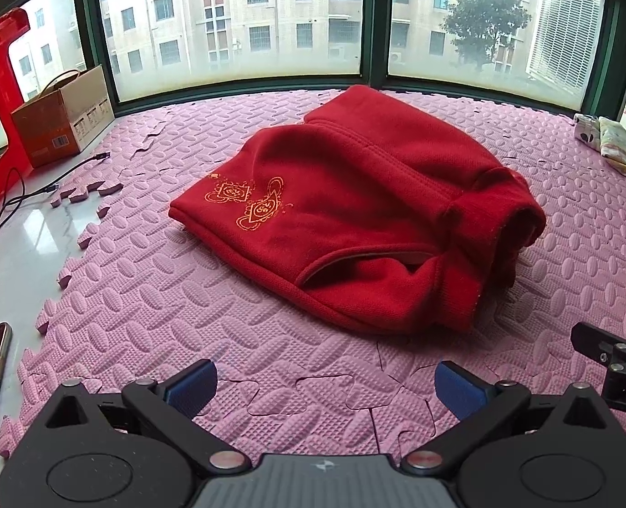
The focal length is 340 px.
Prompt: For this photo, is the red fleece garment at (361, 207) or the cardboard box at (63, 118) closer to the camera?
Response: The red fleece garment is nearer.

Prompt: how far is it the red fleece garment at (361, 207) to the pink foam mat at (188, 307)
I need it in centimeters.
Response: roughly 14.7 centimetres

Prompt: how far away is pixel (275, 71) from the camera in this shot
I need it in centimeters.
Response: 65.4 centimetres from the camera.

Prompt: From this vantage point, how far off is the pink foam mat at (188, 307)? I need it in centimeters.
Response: 23.5 centimetres.

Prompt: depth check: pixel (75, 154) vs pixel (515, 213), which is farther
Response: Pixel (75, 154) lies farther out.

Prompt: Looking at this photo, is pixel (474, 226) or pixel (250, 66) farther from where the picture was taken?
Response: My answer is pixel (250, 66).

